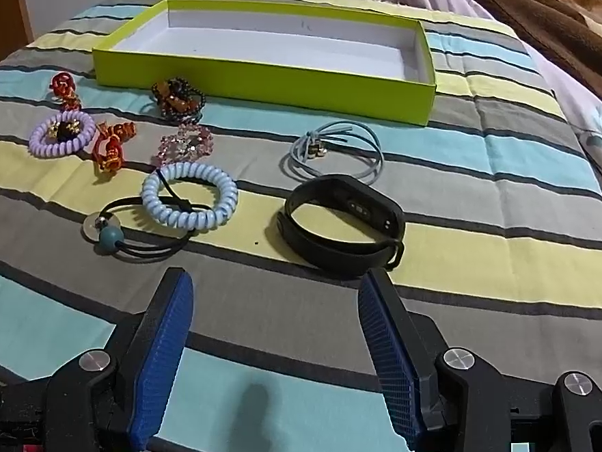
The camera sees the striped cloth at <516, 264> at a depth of 7.7 in.
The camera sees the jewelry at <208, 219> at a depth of 8.4 in.
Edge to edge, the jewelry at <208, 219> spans 2.1 in.
